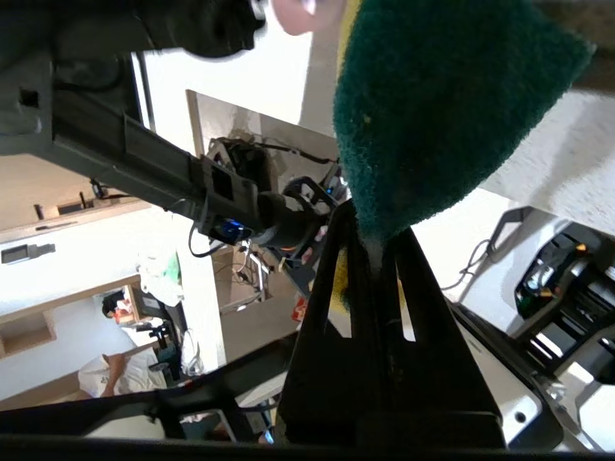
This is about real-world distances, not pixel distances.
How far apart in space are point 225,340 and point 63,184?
204.9cm

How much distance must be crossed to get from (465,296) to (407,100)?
48.43 inches

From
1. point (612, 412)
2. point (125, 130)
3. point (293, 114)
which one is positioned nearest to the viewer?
point (125, 130)

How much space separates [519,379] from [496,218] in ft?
2.499

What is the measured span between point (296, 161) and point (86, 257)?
6.053ft

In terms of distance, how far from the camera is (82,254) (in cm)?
304.7

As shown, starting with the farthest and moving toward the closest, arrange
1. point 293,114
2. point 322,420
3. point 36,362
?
point 36,362
point 293,114
point 322,420

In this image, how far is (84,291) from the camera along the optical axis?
122.45 inches

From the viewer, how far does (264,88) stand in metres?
0.708

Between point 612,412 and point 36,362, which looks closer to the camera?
point 612,412

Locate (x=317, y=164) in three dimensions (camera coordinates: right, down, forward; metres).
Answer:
(0.051, -0.328, 2.070)

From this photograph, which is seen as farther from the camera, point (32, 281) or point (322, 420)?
point (32, 281)

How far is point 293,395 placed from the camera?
7.6 centimetres

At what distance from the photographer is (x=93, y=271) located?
3.105 metres

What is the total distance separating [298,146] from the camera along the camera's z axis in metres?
2.208

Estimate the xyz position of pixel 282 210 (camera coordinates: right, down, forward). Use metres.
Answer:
(-0.037, -0.029, 0.625)

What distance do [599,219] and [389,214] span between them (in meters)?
0.288

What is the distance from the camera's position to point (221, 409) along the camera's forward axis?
0.988 feet

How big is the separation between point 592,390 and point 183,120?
4.231ft

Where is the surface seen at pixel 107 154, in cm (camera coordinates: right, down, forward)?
(-18.2, -6.9, 38.5)

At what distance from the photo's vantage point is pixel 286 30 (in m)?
0.551

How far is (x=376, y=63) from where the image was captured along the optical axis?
0.291ft

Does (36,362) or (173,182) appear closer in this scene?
(173,182)
